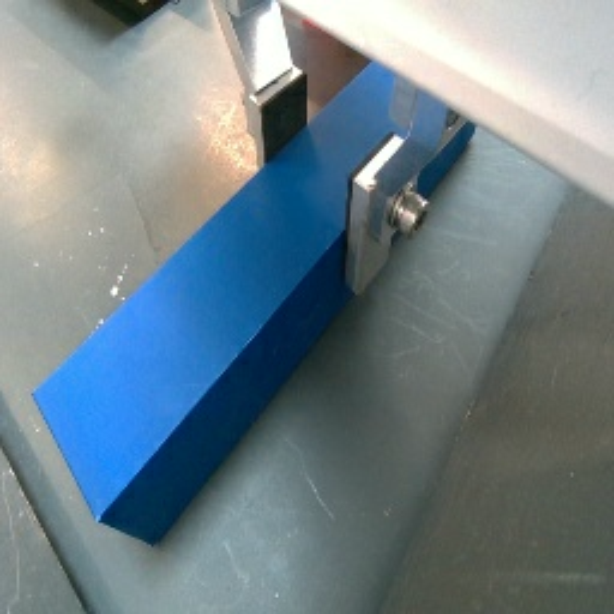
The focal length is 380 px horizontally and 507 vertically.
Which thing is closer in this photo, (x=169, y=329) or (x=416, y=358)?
(x=169, y=329)

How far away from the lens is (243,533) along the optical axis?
0.122 m

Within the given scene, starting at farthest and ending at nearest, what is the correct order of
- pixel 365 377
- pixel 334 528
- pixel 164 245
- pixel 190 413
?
pixel 164 245 > pixel 365 377 > pixel 334 528 > pixel 190 413

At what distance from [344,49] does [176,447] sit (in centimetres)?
20.8

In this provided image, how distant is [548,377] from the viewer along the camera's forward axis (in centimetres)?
11.2

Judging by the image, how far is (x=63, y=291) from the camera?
166mm

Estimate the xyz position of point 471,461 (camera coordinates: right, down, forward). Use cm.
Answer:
(5.2, 3.5, 11.3)

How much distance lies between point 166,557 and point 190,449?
0.033 meters

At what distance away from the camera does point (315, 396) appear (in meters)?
0.140

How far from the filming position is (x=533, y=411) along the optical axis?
4.25 inches

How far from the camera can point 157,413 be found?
0.328ft

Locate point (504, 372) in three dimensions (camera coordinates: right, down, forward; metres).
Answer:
(0.069, 0.017, 0.125)

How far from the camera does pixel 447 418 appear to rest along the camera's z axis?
0.440 feet

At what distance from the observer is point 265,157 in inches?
5.42

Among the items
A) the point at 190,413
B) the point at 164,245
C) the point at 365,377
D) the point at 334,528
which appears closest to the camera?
the point at 190,413

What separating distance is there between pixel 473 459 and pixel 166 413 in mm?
90

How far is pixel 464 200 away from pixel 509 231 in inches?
0.89

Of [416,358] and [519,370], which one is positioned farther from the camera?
[416,358]

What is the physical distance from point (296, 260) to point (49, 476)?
4.17 inches

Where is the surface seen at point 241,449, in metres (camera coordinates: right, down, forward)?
(-0.021, 0.038, 0.133)

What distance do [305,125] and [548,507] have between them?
0.387 ft

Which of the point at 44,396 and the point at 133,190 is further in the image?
the point at 133,190

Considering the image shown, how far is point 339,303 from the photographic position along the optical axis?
0.487 feet
